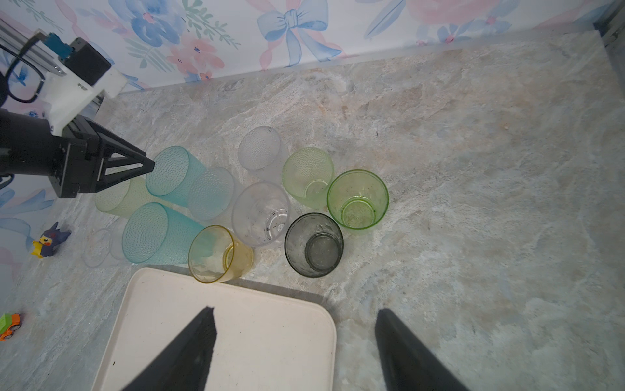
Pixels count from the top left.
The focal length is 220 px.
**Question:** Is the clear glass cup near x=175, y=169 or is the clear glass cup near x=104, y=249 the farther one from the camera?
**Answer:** clear glass cup near x=104, y=249

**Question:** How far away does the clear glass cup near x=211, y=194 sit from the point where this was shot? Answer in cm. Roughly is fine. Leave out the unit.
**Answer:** 31

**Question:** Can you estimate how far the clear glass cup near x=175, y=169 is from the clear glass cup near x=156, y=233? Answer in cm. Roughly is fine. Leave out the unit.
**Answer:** 9

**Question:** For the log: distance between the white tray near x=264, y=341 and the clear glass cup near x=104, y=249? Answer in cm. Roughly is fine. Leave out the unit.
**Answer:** 40

